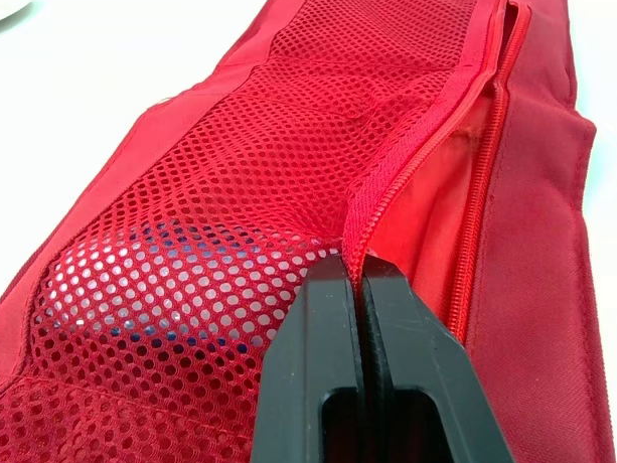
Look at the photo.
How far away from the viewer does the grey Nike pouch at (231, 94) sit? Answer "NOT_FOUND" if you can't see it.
NOT_FOUND
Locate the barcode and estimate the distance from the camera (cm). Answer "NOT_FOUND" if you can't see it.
NOT_FOUND
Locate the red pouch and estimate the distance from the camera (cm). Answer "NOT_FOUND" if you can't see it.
(290, 157), 13.1 centimetres
